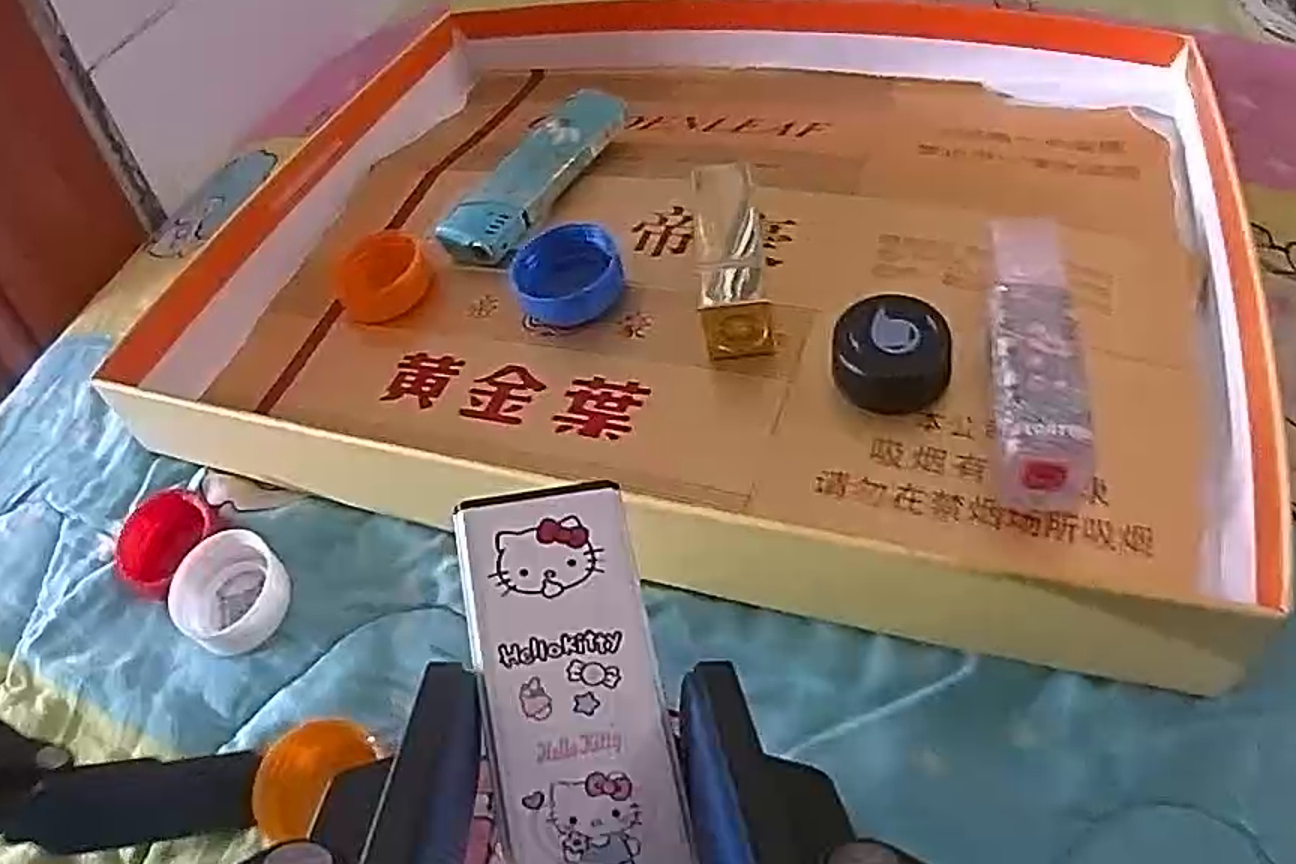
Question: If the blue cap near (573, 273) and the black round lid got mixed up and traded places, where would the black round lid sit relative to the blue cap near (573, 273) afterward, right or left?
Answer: left

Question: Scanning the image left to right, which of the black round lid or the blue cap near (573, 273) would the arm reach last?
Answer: the black round lid

